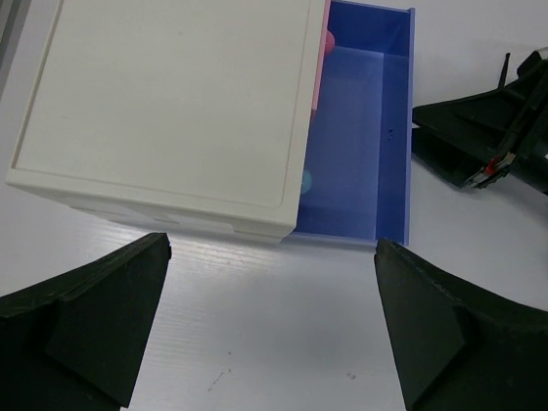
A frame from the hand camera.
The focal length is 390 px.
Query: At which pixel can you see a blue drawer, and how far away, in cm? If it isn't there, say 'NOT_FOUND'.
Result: (395, 131), 36 centimetres
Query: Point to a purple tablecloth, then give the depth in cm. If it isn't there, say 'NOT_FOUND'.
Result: NOT_FOUND
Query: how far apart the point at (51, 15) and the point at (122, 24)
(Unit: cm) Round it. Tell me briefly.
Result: The point at (51, 15) and the point at (122, 24) sit about 24 centimetres from each other.
